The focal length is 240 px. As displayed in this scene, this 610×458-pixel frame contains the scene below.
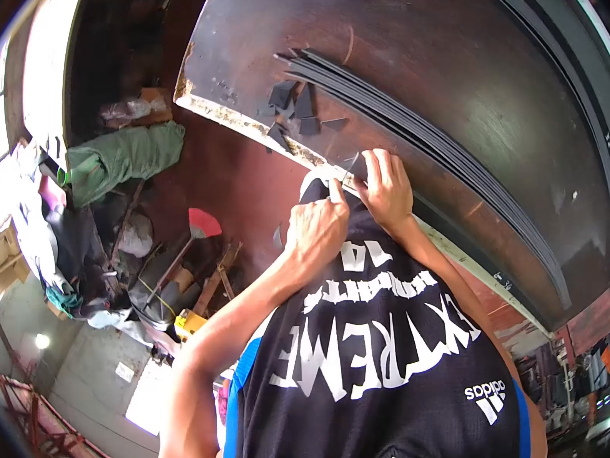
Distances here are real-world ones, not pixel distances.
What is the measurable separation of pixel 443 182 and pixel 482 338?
278 mm

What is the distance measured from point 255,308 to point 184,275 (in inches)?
56.03

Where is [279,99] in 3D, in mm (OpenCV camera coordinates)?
(-44, -215, 350)

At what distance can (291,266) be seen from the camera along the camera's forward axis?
30.0 cm

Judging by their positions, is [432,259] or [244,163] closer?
[432,259]

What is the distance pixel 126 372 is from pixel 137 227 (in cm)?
184.5

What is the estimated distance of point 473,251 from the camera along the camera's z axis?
1.357 feet

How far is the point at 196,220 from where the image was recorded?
1.638m

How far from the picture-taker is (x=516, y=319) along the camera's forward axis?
145.3 centimetres

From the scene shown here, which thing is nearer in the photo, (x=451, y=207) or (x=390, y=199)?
(x=390, y=199)

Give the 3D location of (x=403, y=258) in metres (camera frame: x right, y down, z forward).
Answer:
(0.153, 0.046, 0.343)

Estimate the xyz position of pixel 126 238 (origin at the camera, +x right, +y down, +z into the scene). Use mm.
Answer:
(-1690, 81, 1767)

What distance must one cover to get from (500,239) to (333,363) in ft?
1.535

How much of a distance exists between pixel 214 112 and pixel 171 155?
3.611 ft

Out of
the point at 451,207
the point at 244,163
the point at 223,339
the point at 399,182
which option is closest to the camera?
the point at 223,339

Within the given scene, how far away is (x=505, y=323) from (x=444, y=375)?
8.067ft

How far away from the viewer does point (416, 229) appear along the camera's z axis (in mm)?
357

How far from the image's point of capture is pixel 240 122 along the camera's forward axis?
15.43 inches

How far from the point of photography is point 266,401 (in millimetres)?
152

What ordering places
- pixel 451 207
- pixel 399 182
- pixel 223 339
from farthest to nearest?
pixel 451 207, pixel 399 182, pixel 223 339

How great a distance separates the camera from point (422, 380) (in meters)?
0.152

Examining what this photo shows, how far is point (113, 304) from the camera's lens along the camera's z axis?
5.562ft
